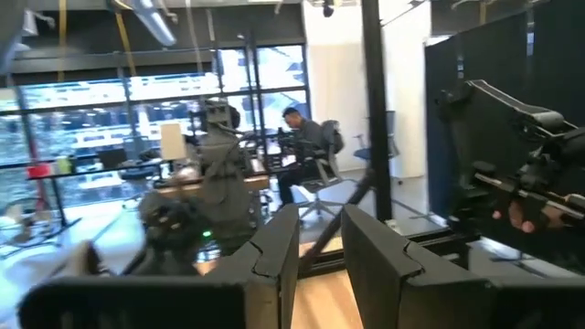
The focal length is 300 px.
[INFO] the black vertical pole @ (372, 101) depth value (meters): 0.68
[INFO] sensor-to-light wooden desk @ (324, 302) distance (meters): 0.61
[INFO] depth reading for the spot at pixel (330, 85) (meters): 4.25
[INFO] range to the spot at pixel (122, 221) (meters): 3.87
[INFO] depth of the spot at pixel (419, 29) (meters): 3.57
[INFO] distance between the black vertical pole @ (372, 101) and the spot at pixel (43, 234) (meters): 4.22
